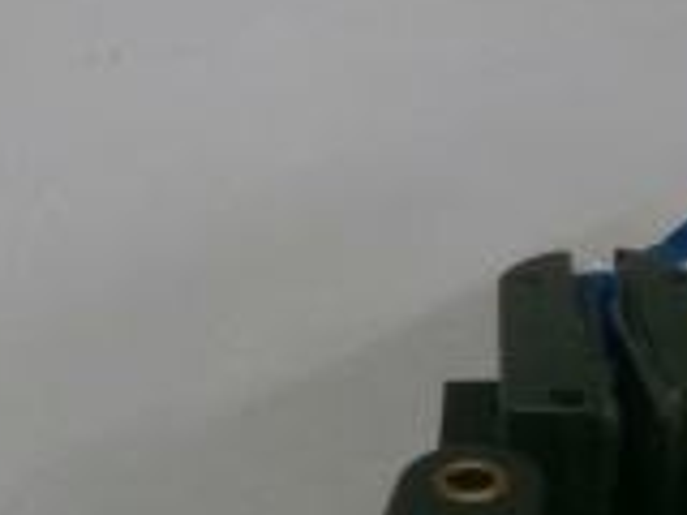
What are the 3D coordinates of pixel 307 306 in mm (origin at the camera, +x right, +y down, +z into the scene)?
(-7, 10, 200)

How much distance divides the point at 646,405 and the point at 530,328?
15 mm

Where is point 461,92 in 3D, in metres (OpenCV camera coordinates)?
(0.033, -0.045, 0.254)

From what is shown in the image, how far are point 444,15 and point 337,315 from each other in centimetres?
12.1

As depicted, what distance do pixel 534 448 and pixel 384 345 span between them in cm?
11.6

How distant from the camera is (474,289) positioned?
20.6 cm

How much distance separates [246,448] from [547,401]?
0.348ft

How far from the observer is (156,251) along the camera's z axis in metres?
0.208

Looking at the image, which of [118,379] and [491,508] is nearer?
[491,508]

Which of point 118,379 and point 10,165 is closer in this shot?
point 118,379

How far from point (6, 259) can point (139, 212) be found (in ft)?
0.093

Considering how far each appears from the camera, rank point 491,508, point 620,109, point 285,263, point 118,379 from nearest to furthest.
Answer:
point 491,508 < point 118,379 < point 285,263 < point 620,109

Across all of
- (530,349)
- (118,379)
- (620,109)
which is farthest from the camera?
(620,109)

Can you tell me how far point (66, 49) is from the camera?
252mm

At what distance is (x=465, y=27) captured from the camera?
0.276 m

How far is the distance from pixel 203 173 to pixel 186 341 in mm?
49

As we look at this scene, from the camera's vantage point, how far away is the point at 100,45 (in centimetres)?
25.5

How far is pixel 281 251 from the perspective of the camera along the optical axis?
0.210 metres

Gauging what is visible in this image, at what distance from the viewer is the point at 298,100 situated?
0.246 metres

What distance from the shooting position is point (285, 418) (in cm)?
18.1

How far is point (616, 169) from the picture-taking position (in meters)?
0.238

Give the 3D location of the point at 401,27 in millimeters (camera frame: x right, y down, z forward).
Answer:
(17, -66, 273)

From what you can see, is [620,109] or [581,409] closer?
[581,409]
